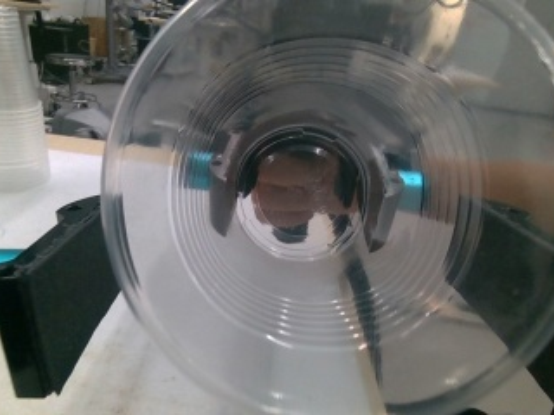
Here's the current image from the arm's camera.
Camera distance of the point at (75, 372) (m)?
0.214 meters
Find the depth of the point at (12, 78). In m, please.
0.344 meters
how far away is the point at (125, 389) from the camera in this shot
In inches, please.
8.3 inches
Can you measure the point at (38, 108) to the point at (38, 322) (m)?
0.401 meters
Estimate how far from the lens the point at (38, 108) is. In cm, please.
38.0 centimeters
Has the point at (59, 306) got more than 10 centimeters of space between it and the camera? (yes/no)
no
